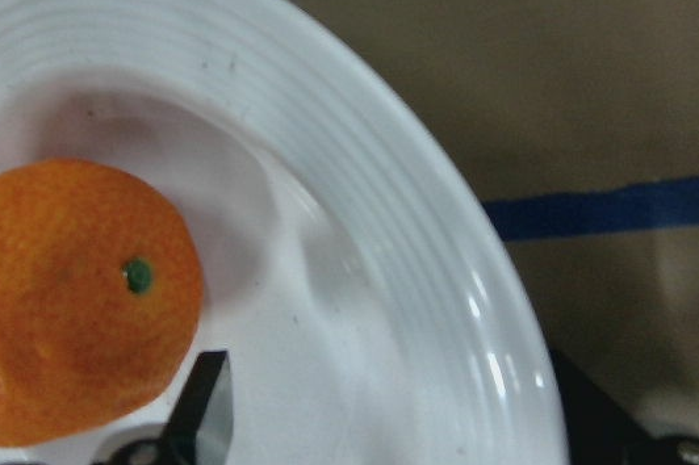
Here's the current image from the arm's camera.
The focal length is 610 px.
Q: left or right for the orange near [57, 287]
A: Should be left.
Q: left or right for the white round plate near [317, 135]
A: Should be left.
